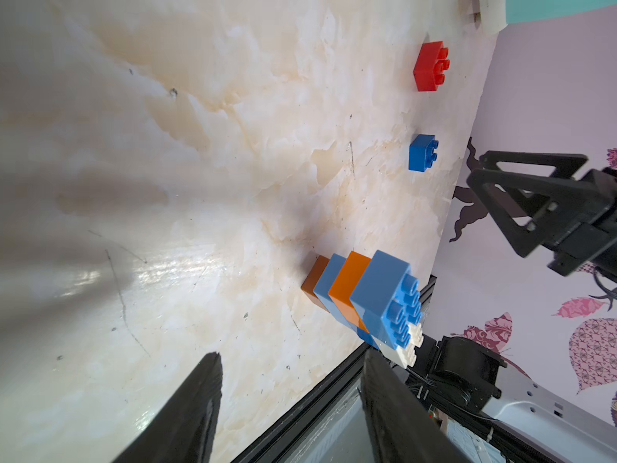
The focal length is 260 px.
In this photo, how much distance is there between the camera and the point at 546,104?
574 mm

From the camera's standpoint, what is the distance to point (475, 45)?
43.3cm

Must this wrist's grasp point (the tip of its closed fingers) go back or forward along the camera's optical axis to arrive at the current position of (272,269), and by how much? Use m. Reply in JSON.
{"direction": "forward", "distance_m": 0.074}

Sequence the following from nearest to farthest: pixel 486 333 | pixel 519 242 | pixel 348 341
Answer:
pixel 519 242 < pixel 348 341 < pixel 486 333

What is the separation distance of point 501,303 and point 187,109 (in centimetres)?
77.3

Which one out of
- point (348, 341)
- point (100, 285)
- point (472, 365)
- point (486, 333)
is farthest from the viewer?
point (486, 333)

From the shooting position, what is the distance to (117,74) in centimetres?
7.8

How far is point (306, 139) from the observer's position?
0.531 feet

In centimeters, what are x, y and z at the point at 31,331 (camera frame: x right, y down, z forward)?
(-9.1, 3.1, 7.9)

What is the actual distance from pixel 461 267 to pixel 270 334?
650mm

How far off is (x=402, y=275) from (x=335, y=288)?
0.042 m

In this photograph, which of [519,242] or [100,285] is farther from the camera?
[519,242]

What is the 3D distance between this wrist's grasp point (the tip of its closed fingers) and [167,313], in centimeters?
6.3

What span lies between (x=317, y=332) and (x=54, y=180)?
221 mm

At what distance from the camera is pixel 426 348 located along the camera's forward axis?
1.472 feet

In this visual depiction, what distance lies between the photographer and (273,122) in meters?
0.137

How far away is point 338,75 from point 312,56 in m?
0.029

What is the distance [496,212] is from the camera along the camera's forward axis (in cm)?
24.5

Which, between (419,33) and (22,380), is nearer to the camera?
(22,380)

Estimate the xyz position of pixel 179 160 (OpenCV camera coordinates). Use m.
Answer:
(-0.053, -0.028, 0.102)

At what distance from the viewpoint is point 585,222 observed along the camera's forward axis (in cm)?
21.1

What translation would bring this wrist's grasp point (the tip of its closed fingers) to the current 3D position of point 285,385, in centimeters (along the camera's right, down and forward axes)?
(-1.3, 7.8, 13.2)

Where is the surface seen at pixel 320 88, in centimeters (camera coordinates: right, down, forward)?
(0.7, -8.4, 16.0)

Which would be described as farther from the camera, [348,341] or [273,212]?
[348,341]

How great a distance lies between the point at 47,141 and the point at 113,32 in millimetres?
38

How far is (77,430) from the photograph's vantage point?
9.9 centimetres

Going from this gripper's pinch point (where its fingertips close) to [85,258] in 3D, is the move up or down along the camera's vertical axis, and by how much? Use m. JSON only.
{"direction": "up", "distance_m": 0.038}
